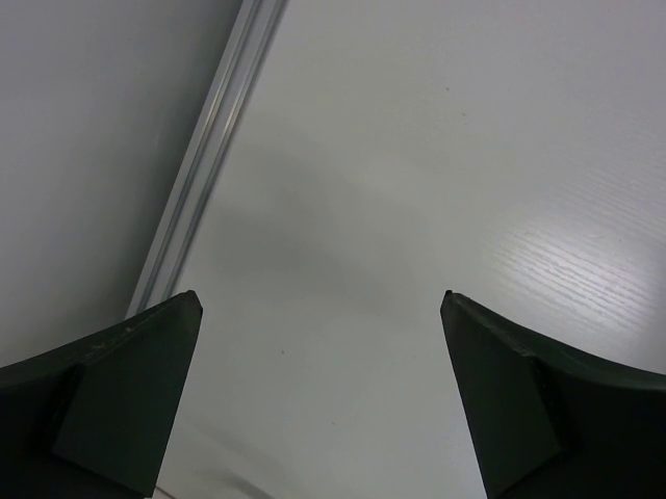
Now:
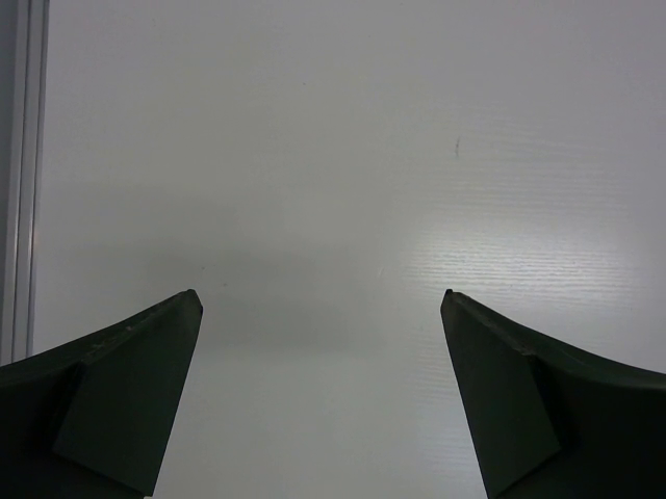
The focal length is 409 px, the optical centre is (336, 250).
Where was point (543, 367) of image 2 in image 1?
on the gripper
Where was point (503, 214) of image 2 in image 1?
out of view
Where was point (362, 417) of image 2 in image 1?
[559, 308]
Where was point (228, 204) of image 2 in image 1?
[506, 27]
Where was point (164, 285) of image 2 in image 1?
[401, 95]
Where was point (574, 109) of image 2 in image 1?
out of view
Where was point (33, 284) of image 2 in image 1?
[268, 53]
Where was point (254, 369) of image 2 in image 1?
[461, 214]
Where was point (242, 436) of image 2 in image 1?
[421, 277]
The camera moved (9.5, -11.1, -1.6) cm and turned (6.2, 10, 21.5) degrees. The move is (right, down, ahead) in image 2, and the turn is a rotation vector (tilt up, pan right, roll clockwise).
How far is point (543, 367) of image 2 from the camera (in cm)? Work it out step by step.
Match in image 1: it moves with the camera, so can't triangulate
Depth by eye ≈ 7.9 cm
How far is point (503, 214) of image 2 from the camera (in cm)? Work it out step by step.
Match in image 1: out of view, so can't triangulate
Depth by eye ≈ 31.3 cm
